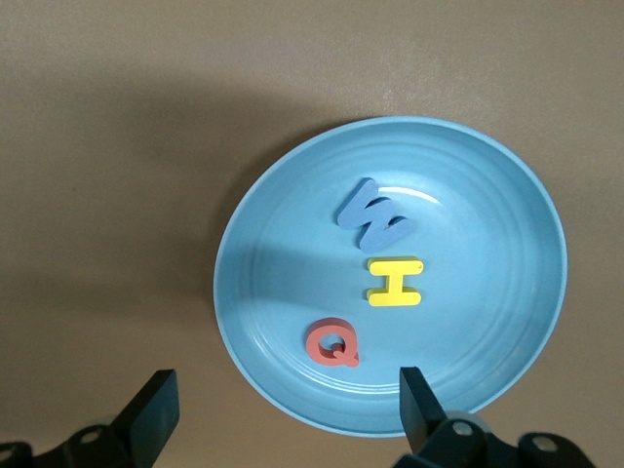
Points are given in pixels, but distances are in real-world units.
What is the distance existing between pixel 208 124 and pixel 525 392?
0.896 feet

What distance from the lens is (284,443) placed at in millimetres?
272

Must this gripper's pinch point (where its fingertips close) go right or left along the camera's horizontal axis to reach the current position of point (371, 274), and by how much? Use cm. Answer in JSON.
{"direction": "right", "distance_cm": 4.6}

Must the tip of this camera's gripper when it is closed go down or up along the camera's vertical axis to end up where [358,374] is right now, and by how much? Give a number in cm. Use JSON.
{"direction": "down", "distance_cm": 3.2}

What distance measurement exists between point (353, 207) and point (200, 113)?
3.84 inches

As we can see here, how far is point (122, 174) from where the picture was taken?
0.695ft

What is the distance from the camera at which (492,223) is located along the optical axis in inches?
8.57

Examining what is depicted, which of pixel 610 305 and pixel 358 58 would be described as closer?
pixel 358 58

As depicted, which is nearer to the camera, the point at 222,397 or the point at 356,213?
the point at 356,213

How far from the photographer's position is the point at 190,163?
21.1cm

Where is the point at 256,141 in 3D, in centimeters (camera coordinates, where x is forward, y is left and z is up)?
(20.9, 3.2, 5.2)

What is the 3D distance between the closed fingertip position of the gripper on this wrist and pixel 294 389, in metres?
0.083

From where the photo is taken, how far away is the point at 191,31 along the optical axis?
19.1 centimetres

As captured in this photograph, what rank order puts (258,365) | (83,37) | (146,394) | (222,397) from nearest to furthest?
1. (146,394)
2. (83,37)
3. (258,365)
4. (222,397)

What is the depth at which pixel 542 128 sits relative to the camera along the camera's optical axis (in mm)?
209

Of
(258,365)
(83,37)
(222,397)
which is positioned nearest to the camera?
(83,37)

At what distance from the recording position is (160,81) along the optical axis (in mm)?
198

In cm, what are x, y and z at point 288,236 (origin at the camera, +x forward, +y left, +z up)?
(22.0, 1.5, -0.1)

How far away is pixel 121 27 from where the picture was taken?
0.190 metres

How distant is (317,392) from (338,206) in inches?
4.79

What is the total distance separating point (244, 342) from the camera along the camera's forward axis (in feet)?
0.745

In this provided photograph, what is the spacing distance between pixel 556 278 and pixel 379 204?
0.376 feet

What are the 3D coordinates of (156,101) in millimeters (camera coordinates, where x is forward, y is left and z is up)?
(201, 84, 72)

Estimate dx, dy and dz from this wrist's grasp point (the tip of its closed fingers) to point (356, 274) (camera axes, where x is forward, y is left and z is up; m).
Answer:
(0.064, -0.036, 0.036)

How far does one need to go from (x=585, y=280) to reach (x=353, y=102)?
18.4 cm

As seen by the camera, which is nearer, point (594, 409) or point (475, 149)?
point (475, 149)

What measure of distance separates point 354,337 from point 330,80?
0.151 m
